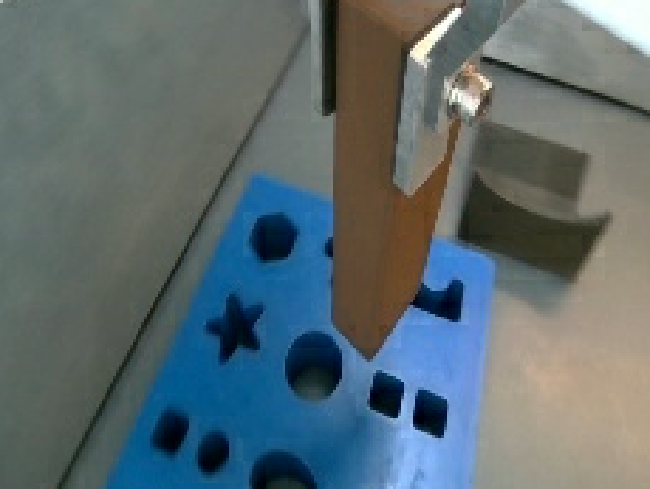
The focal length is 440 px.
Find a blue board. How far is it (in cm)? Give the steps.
Location: (255, 391)
Opposite edges: (174, 349), (472, 454)
Apparent size = sqrt((472 - 174)**2 + (454 - 349)**2) = 316 px
Physical size ~ 22.3 cm
Distance from the camera = focal length * physical size / apparent size = 440 * 22.3 / 316 = 31.1 cm
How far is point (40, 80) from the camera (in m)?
0.325
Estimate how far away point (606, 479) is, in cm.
34.4
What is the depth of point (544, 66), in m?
0.575
